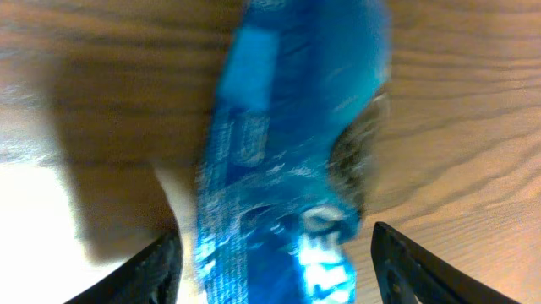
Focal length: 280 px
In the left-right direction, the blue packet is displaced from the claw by 0.1 inches left.
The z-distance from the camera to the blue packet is 3.6 inches.
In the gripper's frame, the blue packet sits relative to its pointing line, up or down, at 0.4 inches up.
